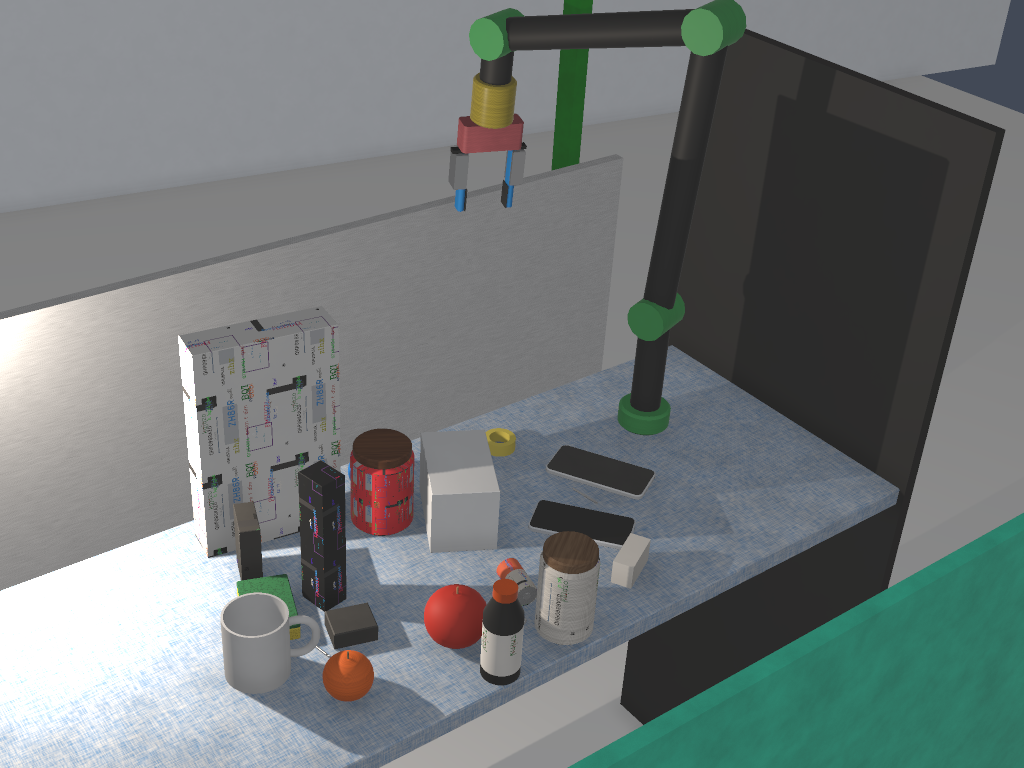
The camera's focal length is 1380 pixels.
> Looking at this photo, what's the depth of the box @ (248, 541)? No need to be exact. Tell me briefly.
Roughly 176 cm from the viewpoint.
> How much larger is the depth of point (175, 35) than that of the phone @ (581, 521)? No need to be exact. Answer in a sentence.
Point (175, 35) is farther by 272 cm.
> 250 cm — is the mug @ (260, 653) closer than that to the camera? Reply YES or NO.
YES
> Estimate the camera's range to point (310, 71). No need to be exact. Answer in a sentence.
Point (310, 71) sits about 497 cm away.
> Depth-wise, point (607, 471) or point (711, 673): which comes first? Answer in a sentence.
Point (607, 471) is the nearer one.
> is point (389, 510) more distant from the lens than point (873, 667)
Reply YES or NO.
YES
